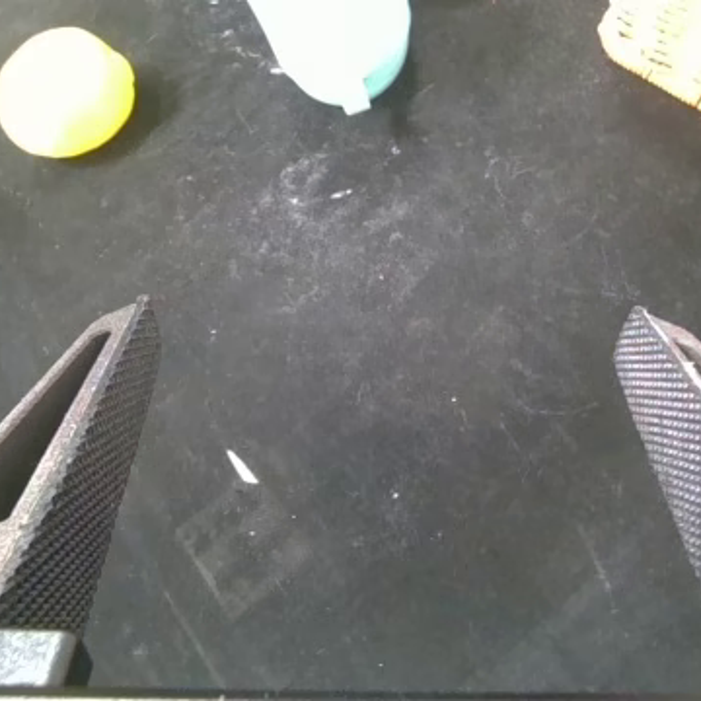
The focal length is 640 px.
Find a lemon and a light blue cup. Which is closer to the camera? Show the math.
Lemon: at (65, 88), depth ~ 36.1 cm
Light blue cup: at (337, 39), depth ~ 30.2 cm
Compare the depths: 30.2 < 36.1
Closer: light blue cup
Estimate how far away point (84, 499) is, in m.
0.10
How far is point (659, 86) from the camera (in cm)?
30.3
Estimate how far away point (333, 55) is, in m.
0.31
